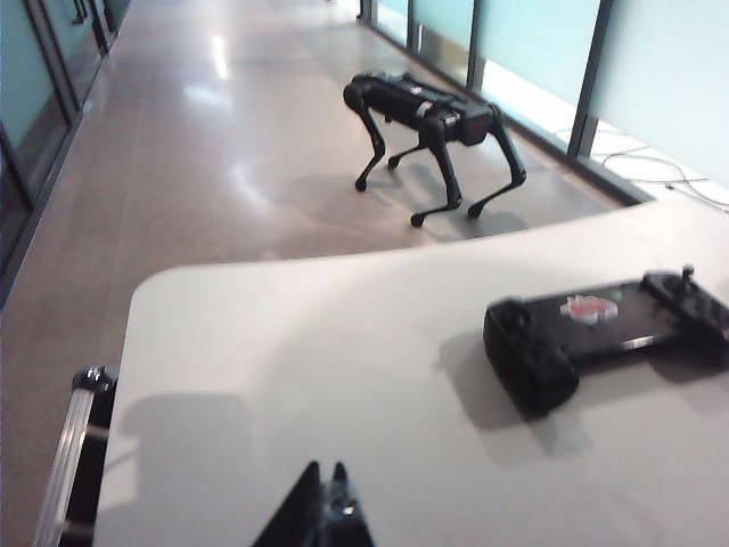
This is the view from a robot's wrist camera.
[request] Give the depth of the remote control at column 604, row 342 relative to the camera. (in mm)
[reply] About 436 mm.
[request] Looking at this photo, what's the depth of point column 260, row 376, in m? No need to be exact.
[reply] About 0.44 m.
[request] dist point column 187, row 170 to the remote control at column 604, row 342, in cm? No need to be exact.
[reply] About 229 cm.
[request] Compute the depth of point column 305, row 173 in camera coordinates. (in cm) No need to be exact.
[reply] About 237 cm.
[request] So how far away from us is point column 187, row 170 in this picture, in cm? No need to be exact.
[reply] About 240 cm.
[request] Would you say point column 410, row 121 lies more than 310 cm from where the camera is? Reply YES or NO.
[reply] NO.
